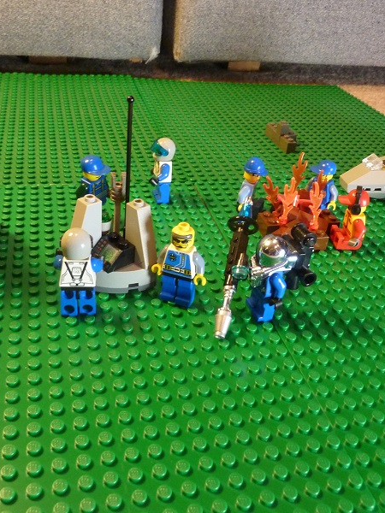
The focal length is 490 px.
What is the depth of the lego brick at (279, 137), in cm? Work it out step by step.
Endpoints: (268, 122), (295, 149)
True span ≈ 3.4 cm
Span in the image = sqrt((295 - 268)^2 + (149 - 122)^2) = 38 px
Distance from the camera = focal length * true span / span in the image = 490 * 3.4 / 38 = 43.8 cm
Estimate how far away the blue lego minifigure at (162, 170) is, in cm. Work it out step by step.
Endpoints: (164, 137), (161, 204)
True span ≈ 4.4 cm
Span in the image = sqrt((164 - 161)^2 + (204 - 137)^2) = 67 px
Distance from the camera = focal length * true span / span in the image = 490 * 4.4 / 67 = 32.2 cm
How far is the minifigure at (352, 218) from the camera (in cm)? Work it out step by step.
Endpoints: (359, 185), (344, 250)
True span ≈ 4.0 cm
Span in the image = sqrt((359 - 344)^2 + (250 - 185)^2) = 67 px
Distance from the camera = focal length * true span / span in the image = 490 * 4.0 / 67 = 29.3 cm
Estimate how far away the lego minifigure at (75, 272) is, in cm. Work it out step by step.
Endpoints: (75, 227), (75, 316)
True span ≈ 3.9 cm
Span in the image = 316 - 227 = 89 px
Distance from the camera = focal length * true span / span in the image = 490 * 3.9 / 89 = 21.5 cm
